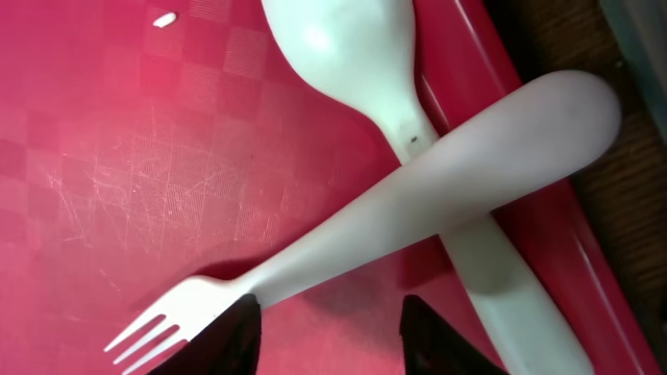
**Question:** Would the white plastic spoon @ x=365, y=52 be too far away for the gripper fingertips to reach if they can move at most 4 centimeters in a straight line?
**Answer:** Yes

**Question:** Say whether the white plastic spoon @ x=365, y=52 appears up or down from the white plastic fork @ x=417, y=203 in the image.
**Answer:** Up

**Question:** Keeping the gripper fixed, does the white plastic fork @ x=417, y=203 need to slide rightward to come in line with it?
**Answer:** No

